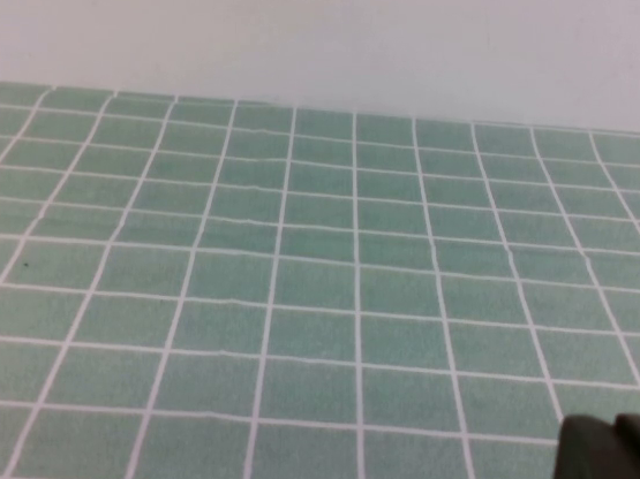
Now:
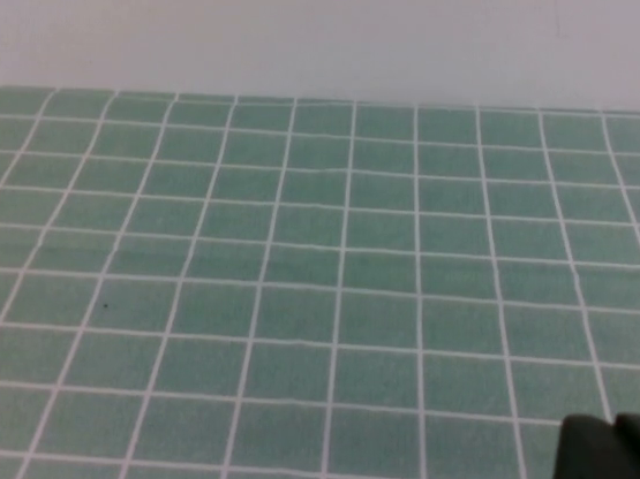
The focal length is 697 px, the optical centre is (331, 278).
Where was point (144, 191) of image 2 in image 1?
[76, 169]
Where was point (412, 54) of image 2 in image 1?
[350, 60]
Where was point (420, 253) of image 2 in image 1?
[358, 231]
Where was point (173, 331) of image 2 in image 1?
[98, 289]
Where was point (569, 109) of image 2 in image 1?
[499, 123]
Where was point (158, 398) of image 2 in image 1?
[77, 348]
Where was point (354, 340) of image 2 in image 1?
[290, 301]
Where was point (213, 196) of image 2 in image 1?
[149, 176]
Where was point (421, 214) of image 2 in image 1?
[359, 199]
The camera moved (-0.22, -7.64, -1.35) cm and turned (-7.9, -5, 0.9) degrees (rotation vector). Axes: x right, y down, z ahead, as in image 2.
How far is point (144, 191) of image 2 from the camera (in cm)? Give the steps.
Match in image 1: (76, 169)
Lens distortion: small
Corrected for the turn = (76, 169) rotated by (7.9, 5, -0.9) degrees = (134, 76)
Disparity in y = 76 - 191 = -115 px
Pixels from centre = 76 - 278 = -202 px
Depth = (focal length · move down - pixels from centre · move ahead) / disparity = (697 · (-7.64) - (-202) · (-1.35)) / (-115) = (-5325.08 - 272.7) / (-115) = -5597.78 / (-115) = 48.7 cm
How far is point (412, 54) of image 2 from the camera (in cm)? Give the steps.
Match in image 1: (350, 60)
Lens distortion: small
Corrected for the turn = (350, 60) rotated by (7.9, 5, -0.9) degrees = (410, -54)
Disparity in y = -54 - 54 = -108 px
Pixels from centre = -54 - 278 = -332 px
Depth = (focal length · move down - pixels from centre · move ahead) / disparity = (697 · (-7.64) - (-332) · (-1.35)) / (-108) = (-5325.08 - 448.2) / (-108) = -5773.28 / (-108) = 53.5 cm
